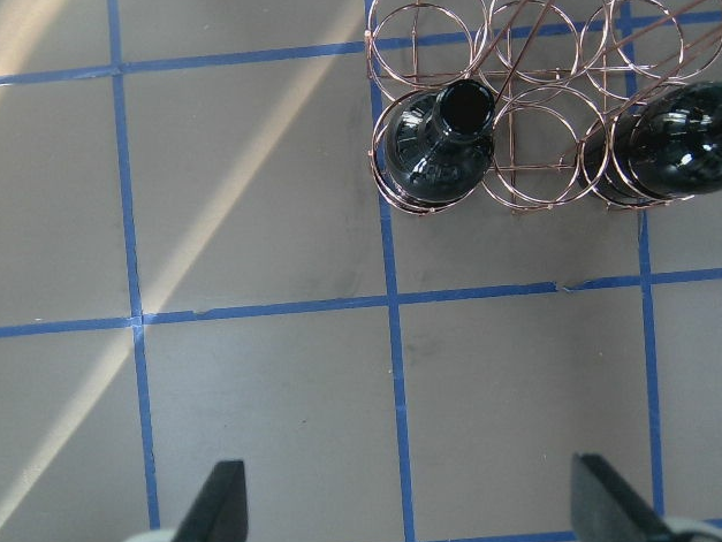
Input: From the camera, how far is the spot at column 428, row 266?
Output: 49.8 centimetres
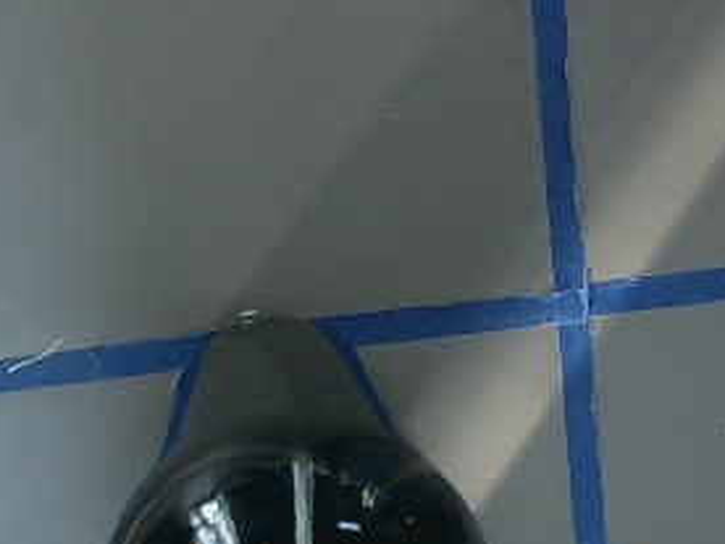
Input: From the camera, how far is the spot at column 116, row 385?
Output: 35.4 centimetres
